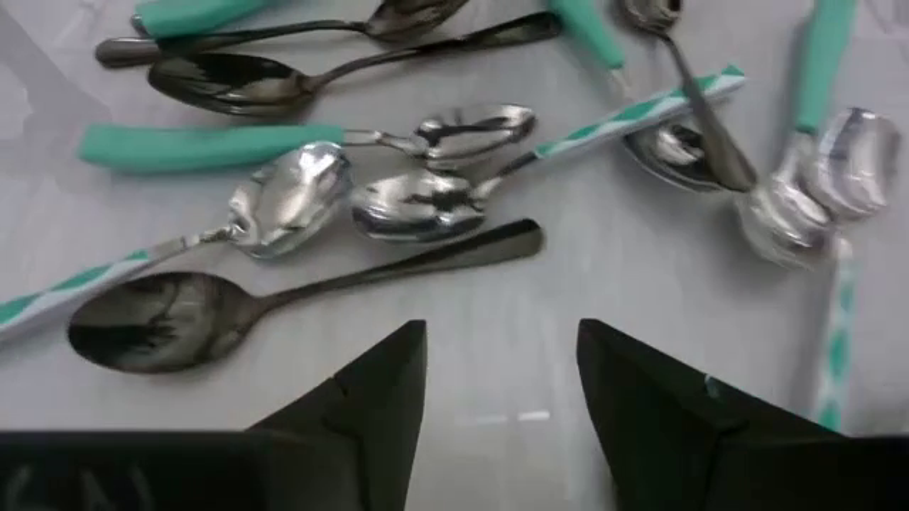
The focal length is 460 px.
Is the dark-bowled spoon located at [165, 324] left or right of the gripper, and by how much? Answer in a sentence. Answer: The side offset from the fingertips to the dark-bowled spoon located at [165, 324] works out to 10.7 centimeters left.
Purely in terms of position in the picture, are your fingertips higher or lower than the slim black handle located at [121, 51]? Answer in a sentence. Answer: In the picture, the fingertips appear lower than the slim black handle located at [121, 51].
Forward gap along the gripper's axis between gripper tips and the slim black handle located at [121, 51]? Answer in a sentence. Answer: The forward offset of the slim black handle located at [121, 51] from the gripper's fingertips along the approach axis is 16.1 centimeters.
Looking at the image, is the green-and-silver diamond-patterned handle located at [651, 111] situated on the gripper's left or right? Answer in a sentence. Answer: Measured against the claw, the green-and-silver diamond-patterned handle located at [651, 111] lies right.
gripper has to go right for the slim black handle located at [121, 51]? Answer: Nope.
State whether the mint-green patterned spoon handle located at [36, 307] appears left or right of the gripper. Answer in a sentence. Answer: Aligning the TCP with the mint-green patterned spoon handle located at [36, 307] requires a shift to the left.
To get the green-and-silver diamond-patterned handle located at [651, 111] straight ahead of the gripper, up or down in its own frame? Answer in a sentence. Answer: In the tool frame, the vertical direction toward the green-and-silver diamond-patterned handle located at [651, 111] is up.
